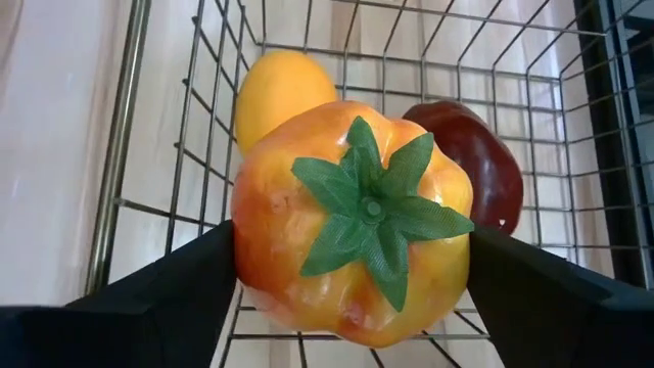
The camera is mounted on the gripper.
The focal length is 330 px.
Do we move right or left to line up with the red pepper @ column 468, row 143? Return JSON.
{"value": "right"}
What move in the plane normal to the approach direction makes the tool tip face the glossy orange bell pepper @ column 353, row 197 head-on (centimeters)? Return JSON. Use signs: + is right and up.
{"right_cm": -0.4, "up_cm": 2.2}
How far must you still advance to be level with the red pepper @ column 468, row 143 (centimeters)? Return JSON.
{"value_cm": 6.0}
